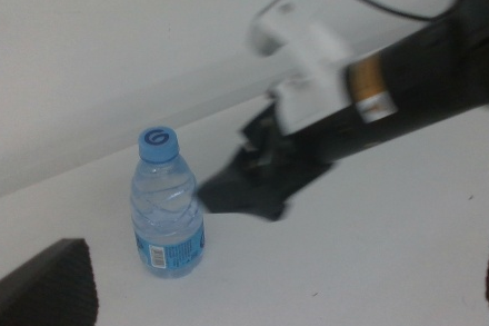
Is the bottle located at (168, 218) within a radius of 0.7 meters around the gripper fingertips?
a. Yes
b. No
a.
